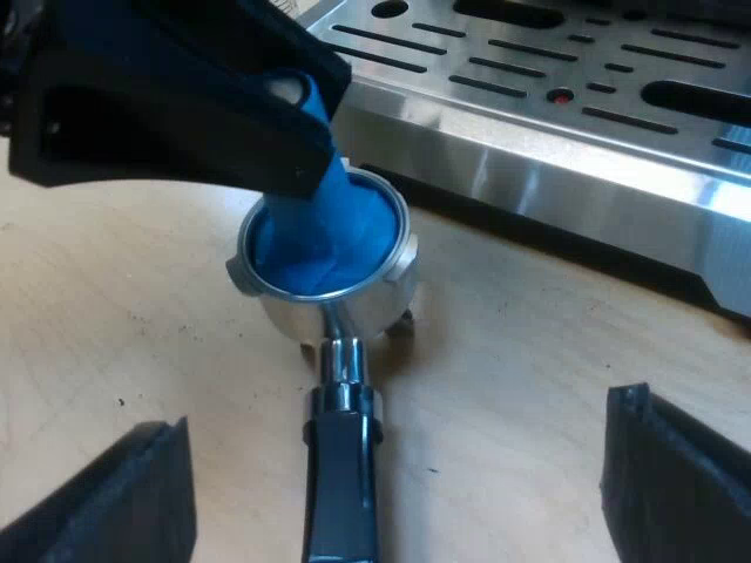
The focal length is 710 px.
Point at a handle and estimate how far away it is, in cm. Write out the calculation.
Position in the image: (343, 439)
Edge pixels: (307, 486), (374, 487)
Size in pixels = √((374 - 307)² + (487 - 486)²) = 67 px
Physical size ≈ 2.0 cm
Depth = focal length · physical size / size in pixels = 710 · 2.0 / 67 = 21.2 cm
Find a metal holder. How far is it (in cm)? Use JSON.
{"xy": [335, 321], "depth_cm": 23.1}
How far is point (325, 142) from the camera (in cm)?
20.1
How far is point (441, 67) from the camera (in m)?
0.31
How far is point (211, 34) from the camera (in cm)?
20.3
